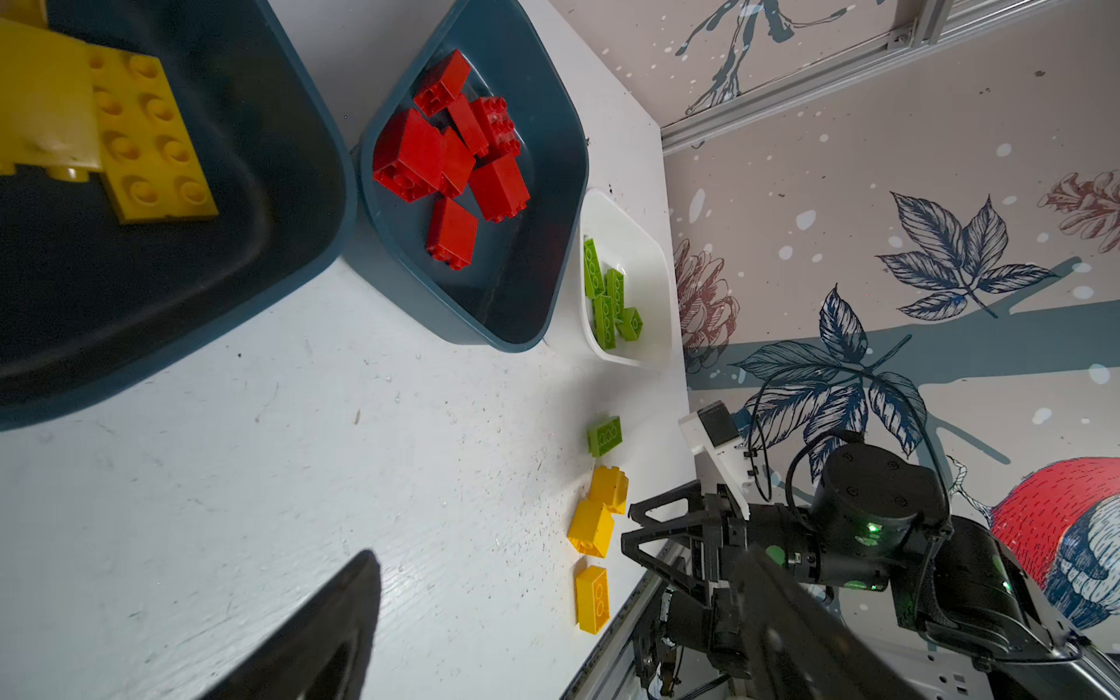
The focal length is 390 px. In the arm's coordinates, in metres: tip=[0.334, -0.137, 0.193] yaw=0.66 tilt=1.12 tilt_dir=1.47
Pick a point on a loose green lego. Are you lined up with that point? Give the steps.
Loose green lego: pixel (605, 436)
Spot straight below the gripper: (250, 507)
Error right in the image ~ 0.346 m
Error up in the image ~ 0.038 m
Image right, in the arm's axes = (cos(yaw), sin(yaw)) = (cos(0.66), sin(0.66)) = (0.790, 0.613)
Image up, in the arm's axes = (-sin(yaw), cos(yaw)) = (-0.613, 0.790)
Move = error right * image right + error up * image up = 0.346 * (0.790, 0.613) + 0.038 * (-0.613, 0.790) = (0.250, 0.242) m
Target = tip + move = (0.334, -0.137) + (0.250, 0.242) = (0.584, 0.105) m
Distance to move = sqrt(0.250**2 + 0.242**2) = 0.348 m
Lined up (within 0.02 m)? 0.348 >= 0.02, so no
